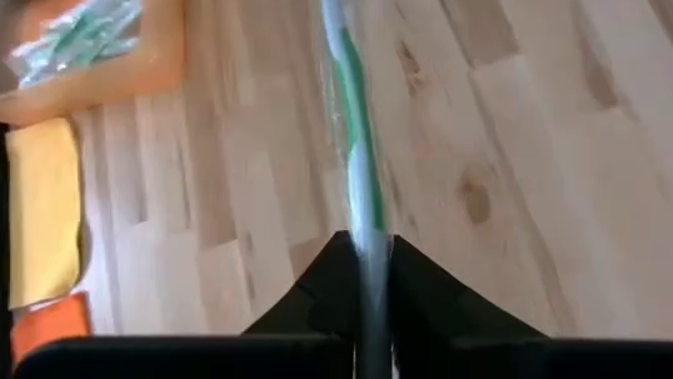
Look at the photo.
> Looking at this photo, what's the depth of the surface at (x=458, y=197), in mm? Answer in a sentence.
In this image, the depth of the surface at (x=458, y=197) is roughly 307 mm.
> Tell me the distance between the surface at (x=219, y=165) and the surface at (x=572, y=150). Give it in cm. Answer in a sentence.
Measured in 3D, the distance from the surface at (x=219, y=165) to the surface at (x=572, y=150) is 29.3 cm.
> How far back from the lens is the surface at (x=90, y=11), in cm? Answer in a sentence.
The estimated depth of the surface at (x=90, y=11) from the camera is 42.3 cm.
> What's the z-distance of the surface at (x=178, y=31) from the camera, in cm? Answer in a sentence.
Measured from the camera, the surface at (x=178, y=31) is 41.3 cm away.
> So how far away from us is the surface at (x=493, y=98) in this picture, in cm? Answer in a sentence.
The surface at (x=493, y=98) has a depth from the camera of 31.3 cm.
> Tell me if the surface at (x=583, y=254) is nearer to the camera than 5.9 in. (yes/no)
No
